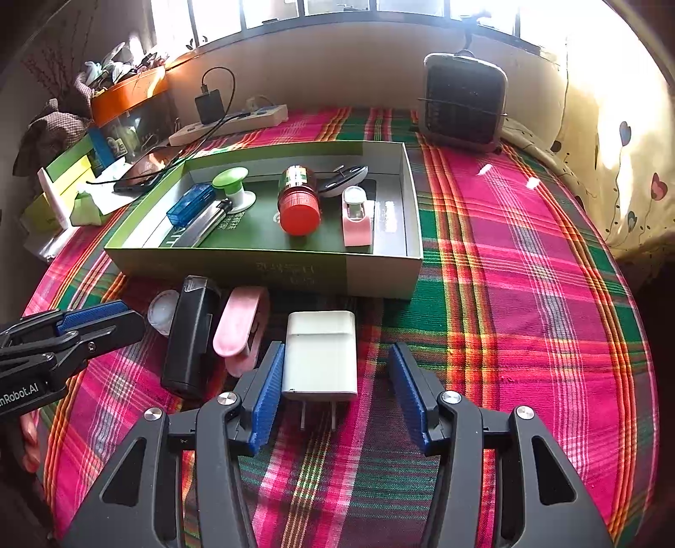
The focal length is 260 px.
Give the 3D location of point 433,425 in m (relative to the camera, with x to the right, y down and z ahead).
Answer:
(0.030, 0.044, 0.067)

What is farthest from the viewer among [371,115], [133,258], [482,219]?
[371,115]

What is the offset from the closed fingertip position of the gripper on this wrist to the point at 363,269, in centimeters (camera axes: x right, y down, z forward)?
(1.3, -4.3, 0.1)

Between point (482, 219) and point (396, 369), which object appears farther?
point (482, 219)

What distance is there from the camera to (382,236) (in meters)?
0.179

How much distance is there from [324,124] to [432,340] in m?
0.377

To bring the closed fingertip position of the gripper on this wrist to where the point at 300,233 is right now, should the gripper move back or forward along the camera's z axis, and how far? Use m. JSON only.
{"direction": "forward", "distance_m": 0.051}

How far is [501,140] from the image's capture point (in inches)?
13.06

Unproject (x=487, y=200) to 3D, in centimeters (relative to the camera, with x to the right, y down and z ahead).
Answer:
(14.6, -8.0, 21.0)

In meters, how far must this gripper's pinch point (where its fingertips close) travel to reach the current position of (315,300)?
0.037

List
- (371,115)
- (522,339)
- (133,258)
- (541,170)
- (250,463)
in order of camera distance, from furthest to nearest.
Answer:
1. (371,115)
2. (541,170)
3. (133,258)
4. (522,339)
5. (250,463)

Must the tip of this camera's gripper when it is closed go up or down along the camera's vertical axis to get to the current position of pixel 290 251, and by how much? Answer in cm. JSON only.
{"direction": "up", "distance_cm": 5.2}

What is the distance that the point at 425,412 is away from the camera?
7.0cm

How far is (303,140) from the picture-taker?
32.3 centimetres

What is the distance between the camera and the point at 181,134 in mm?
398

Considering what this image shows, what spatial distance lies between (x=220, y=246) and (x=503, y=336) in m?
0.205

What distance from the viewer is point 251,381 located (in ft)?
0.286

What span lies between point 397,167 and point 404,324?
0.160m

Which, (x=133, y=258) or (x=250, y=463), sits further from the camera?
(x=133, y=258)

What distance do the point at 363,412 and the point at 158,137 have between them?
0.755m

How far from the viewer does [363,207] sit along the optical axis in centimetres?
17.0

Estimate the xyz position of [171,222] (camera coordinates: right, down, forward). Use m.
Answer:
(-0.161, -0.059, 0.212)

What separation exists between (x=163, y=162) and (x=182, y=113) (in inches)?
13.09

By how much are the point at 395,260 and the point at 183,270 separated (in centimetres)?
13.6

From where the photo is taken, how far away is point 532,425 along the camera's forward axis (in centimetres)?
5.3

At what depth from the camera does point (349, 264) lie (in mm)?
128
